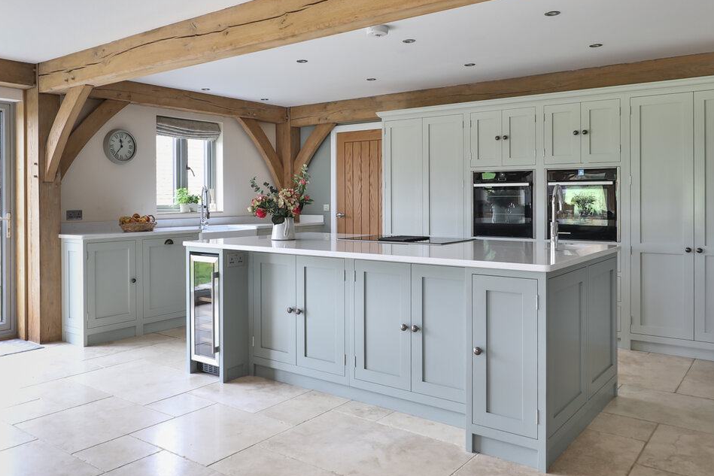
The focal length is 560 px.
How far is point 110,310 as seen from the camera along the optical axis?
16.4ft

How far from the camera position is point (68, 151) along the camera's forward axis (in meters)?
5.15

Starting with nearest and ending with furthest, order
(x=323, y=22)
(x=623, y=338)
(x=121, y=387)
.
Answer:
(x=323, y=22)
(x=121, y=387)
(x=623, y=338)

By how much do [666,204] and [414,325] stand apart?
2.61 metres

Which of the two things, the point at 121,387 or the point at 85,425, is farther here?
the point at 121,387

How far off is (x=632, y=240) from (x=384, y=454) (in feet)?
9.89

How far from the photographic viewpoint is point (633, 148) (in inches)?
178

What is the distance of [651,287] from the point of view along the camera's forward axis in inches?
178

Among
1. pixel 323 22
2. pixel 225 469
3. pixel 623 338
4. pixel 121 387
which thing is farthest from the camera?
pixel 623 338

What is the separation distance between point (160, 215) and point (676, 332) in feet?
16.5

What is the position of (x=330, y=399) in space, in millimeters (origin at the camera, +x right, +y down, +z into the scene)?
(-162, 993, 3452)

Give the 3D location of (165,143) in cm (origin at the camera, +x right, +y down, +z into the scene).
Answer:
(-213, -105, 626)

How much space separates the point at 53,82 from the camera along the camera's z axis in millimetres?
4663

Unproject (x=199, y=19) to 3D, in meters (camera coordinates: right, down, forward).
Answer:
(-1.02, -1.41, 3.65)

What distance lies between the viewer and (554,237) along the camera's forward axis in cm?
329

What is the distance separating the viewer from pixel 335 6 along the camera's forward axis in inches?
116

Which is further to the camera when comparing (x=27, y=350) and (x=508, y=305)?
(x=27, y=350)

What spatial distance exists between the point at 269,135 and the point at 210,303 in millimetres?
3899

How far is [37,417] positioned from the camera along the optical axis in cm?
317

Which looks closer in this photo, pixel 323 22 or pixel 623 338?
pixel 323 22

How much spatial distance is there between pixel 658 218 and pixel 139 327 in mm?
4597

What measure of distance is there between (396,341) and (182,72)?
339 centimetres

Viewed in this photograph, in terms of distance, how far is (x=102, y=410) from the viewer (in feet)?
10.8
